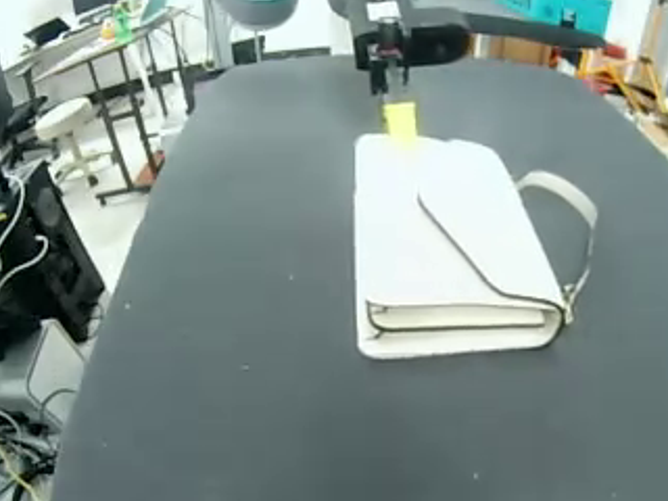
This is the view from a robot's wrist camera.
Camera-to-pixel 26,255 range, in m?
Maybe 1.068 meters.
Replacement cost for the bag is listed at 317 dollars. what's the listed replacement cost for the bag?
The listed replacement cost is 317 dollars.
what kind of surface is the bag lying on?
a dark grey tabletop
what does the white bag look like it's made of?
leather or faux leather
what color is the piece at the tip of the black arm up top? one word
Yellow
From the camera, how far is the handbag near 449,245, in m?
0.282 meters, roughly.
